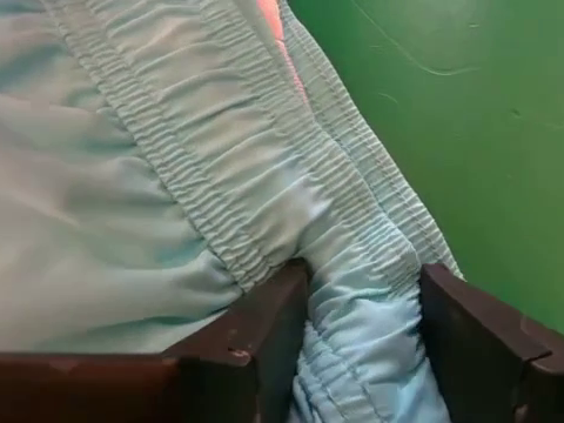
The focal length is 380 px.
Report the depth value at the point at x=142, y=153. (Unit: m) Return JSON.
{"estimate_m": 0.118}
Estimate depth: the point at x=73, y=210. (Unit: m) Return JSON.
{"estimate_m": 0.120}
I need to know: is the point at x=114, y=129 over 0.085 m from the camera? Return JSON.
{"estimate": true}
